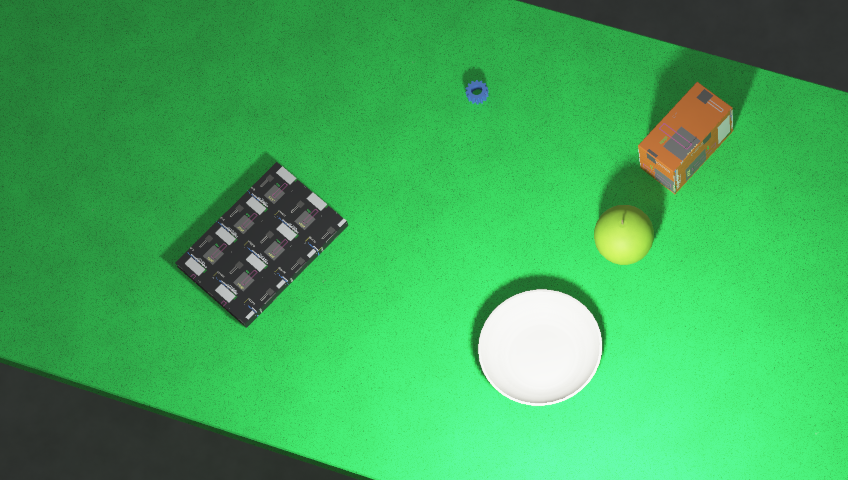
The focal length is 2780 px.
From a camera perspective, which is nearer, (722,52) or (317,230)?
(317,230)

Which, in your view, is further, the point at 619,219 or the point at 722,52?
the point at 722,52

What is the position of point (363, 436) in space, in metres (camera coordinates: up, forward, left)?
(-0.263, 3.717, 0.081)

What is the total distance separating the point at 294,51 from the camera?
3956 millimetres

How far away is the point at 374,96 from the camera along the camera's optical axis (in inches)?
154.05

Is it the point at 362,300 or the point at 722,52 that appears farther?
the point at 722,52

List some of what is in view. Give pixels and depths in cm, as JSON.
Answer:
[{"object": "bowl", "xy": [540, 347], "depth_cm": 373.3}, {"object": "box", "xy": [686, 137], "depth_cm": 374.8}]

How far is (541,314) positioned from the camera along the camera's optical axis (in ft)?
12.281

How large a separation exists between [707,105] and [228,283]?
697 millimetres

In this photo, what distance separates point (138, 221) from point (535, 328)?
1.914 ft

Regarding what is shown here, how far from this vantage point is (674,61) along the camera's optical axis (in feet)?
12.729

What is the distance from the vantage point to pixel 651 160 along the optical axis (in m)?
3.761

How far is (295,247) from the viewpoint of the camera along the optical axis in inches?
150.39

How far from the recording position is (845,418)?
3.649 metres

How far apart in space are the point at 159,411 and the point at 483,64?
667 mm

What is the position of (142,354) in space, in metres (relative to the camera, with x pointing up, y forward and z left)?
(-0.157, 3.800, 0.385)

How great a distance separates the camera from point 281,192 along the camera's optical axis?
3855 millimetres

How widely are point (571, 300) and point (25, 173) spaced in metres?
0.808
